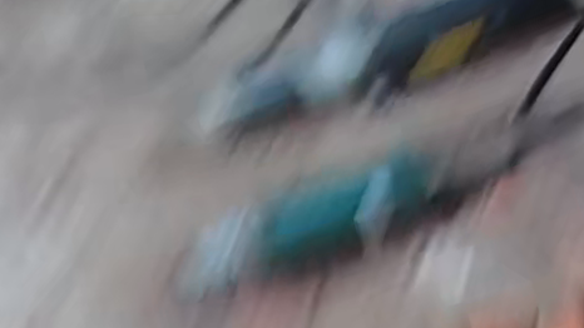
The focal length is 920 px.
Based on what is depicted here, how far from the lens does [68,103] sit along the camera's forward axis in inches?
33.46

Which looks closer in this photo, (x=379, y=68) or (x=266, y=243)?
(x=266, y=243)

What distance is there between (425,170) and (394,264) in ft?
0.289

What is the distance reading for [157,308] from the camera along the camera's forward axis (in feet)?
2.125

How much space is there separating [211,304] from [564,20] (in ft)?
1.307

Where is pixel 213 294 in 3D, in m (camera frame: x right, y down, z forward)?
(-0.050, 0.087, 0.640)

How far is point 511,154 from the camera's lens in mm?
724

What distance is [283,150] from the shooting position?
0.742m

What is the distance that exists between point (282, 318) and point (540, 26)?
1.129 feet

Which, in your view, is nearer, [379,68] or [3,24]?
[379,68]

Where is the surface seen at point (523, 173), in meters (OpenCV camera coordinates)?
(0.180, 0.008, 0.704)

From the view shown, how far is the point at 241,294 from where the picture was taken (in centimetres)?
64.2

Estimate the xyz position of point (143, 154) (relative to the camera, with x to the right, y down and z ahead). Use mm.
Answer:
(-114, -8, 752)

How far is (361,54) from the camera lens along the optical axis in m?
0.734

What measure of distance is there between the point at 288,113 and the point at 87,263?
0.609 feet

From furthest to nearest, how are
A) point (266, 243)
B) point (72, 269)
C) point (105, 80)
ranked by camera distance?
point (105, 80), point (72, 269), point (266, 243)

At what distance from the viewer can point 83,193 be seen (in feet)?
2.435

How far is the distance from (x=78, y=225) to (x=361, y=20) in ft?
0.883

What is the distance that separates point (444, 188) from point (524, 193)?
0.062 m

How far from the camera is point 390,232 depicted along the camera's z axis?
2.186 ft

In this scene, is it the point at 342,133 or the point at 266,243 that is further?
the point at 342,133

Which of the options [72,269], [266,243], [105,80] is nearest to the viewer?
[266,243]

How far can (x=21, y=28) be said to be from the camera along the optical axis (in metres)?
0.897
